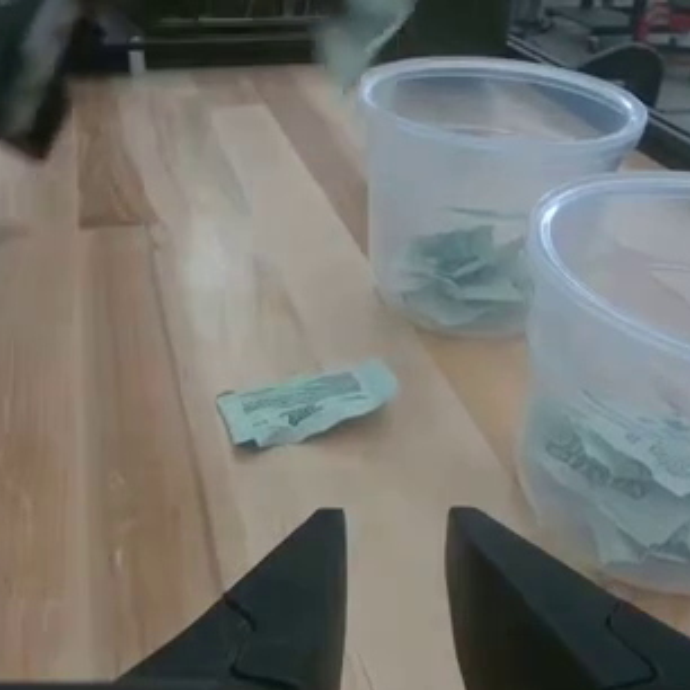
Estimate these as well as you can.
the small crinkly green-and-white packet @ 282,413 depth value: 26 cm.
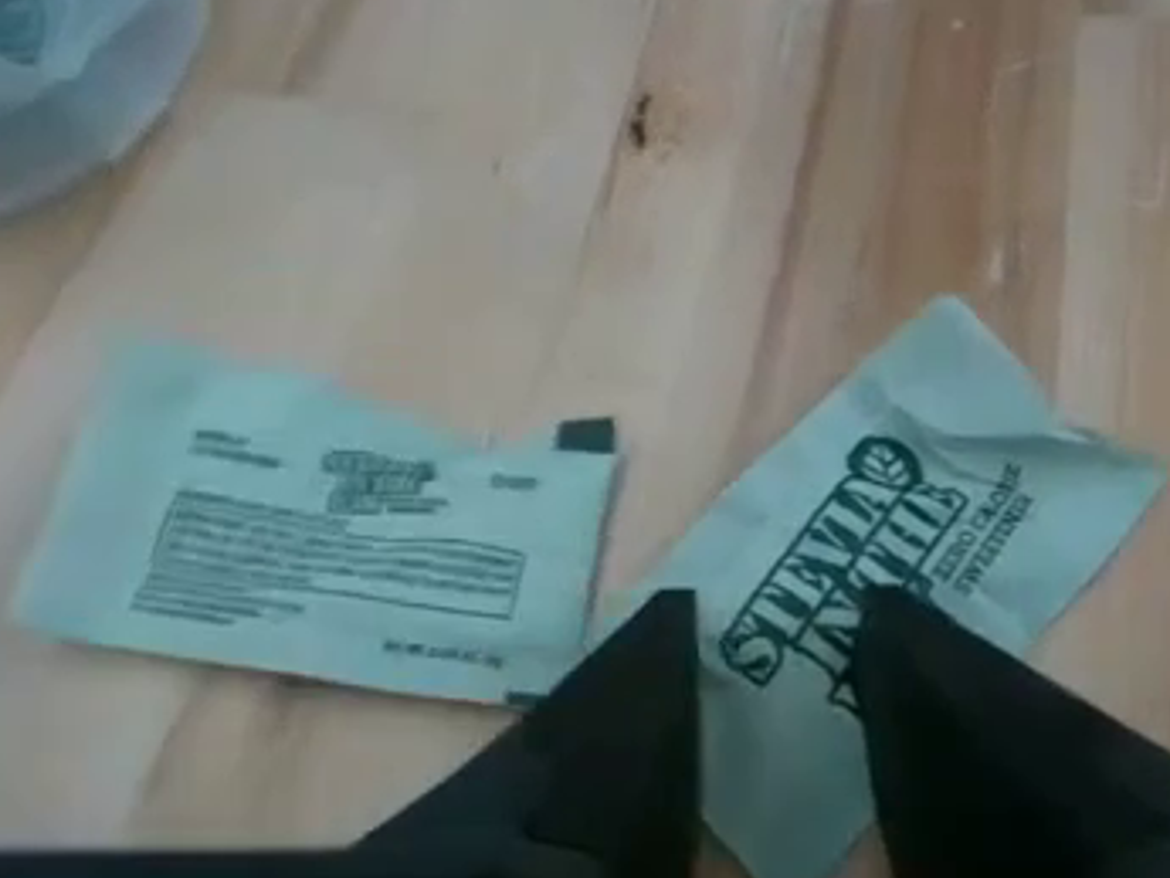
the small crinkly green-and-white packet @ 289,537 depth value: 10 cm.
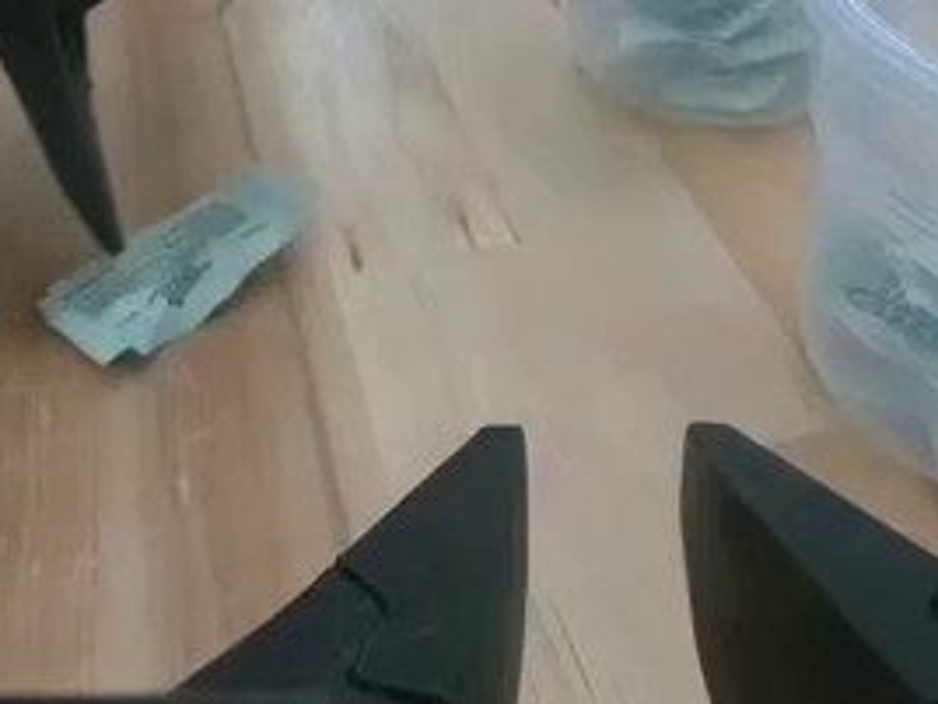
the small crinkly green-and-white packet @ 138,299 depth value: 24 cm.
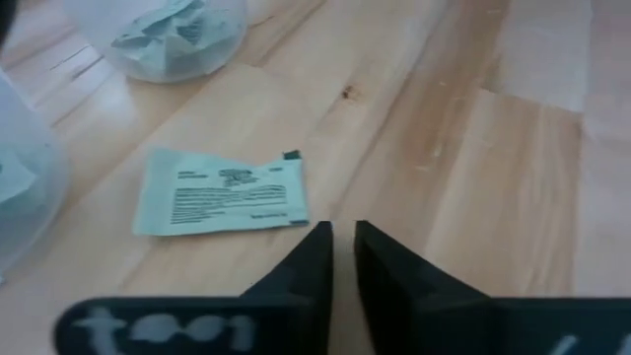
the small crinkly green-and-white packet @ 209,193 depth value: 12 cm.
